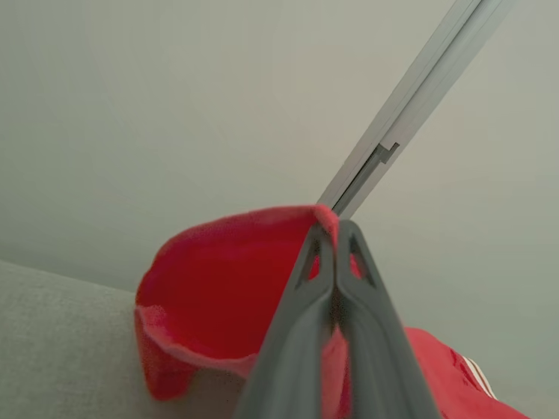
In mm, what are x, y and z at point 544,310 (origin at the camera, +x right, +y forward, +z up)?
(563, 702, -220)

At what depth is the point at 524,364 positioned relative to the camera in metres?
0.79

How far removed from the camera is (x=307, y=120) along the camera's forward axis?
46.6 centimetres

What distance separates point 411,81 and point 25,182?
0.48 meters

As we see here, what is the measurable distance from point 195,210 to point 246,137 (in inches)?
4.89

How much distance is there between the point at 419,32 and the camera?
421 mm

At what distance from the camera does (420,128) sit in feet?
1.59

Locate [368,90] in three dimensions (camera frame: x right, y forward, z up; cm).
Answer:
(11.1, 45.2, 15.0)

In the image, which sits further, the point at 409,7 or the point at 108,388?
the point at 409,7

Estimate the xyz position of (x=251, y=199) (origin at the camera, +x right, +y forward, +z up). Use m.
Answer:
(-0.036, 0.516, 0.013)

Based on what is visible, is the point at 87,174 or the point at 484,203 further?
the point at 484,203

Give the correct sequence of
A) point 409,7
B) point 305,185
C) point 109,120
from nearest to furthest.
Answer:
1. point 409,7
2. point 109,120
3. point 305,185

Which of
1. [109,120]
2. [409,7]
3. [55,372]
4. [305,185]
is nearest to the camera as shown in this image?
[55,372]

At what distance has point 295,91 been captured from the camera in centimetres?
44.8

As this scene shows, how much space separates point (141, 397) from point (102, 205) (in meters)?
0.34

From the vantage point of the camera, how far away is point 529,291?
0.66 meters

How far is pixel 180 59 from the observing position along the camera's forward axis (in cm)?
42.3

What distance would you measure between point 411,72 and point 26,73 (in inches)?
16.85

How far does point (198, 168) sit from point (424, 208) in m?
0.33

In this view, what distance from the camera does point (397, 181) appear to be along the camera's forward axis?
52.3 cm

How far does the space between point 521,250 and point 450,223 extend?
0.18m

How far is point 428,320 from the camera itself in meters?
0.68
